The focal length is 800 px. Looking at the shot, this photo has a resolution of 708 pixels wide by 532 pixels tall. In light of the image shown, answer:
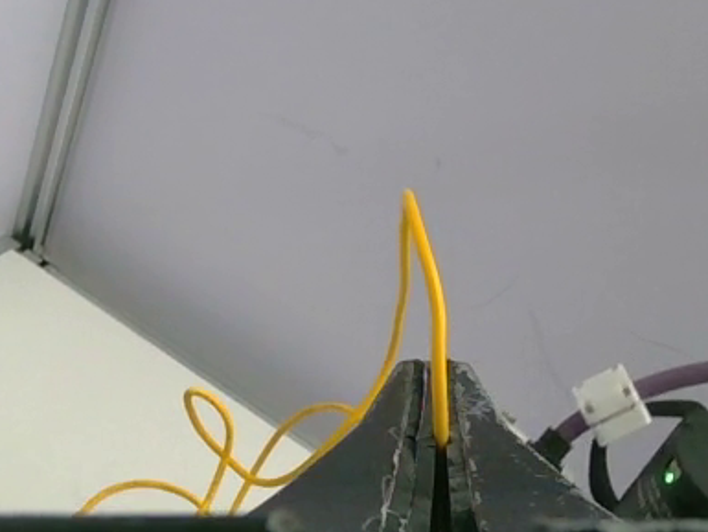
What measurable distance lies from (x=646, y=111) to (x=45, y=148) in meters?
0.62

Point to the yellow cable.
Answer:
(436, 328)

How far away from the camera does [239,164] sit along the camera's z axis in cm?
81.8

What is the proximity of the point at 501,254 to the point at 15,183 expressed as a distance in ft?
1.72

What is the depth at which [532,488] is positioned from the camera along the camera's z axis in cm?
8.3

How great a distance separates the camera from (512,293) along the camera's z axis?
752mm

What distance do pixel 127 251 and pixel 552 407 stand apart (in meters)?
0.50

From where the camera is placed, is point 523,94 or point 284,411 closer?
point 523,94

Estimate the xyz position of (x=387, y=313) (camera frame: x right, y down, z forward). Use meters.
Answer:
(0.036, 0.049, 0.820)

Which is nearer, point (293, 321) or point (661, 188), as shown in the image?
point (661, 188)

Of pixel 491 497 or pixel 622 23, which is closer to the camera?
pixel 491 497

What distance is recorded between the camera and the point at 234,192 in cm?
83.6

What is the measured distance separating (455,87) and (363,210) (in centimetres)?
15.6

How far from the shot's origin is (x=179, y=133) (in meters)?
0.83

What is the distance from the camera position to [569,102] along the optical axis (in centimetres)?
65.6

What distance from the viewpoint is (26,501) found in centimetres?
69.6

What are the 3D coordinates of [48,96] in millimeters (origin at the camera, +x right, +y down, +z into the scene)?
(-305, -171, 850)

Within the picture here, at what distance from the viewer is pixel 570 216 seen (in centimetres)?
69.5
